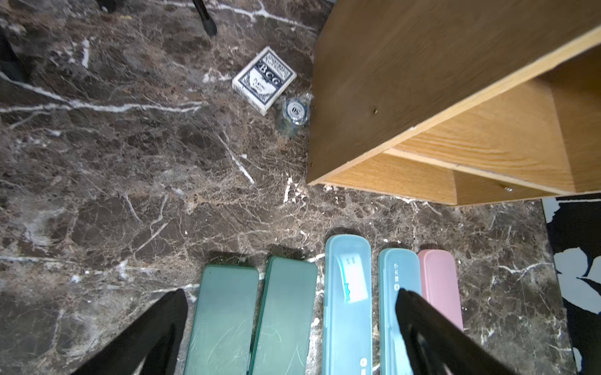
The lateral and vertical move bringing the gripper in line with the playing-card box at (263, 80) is 51 millimeters to the left and 72 millimeters up.
